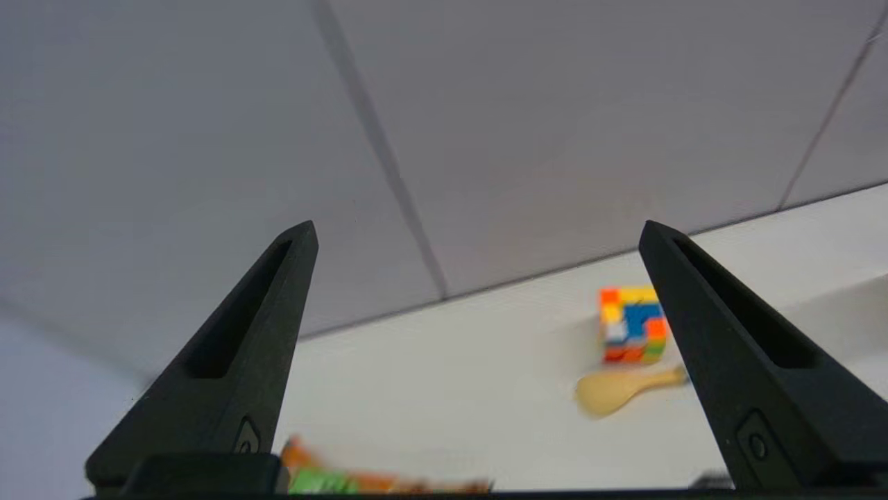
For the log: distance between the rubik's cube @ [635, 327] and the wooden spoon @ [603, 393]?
7.6 cm
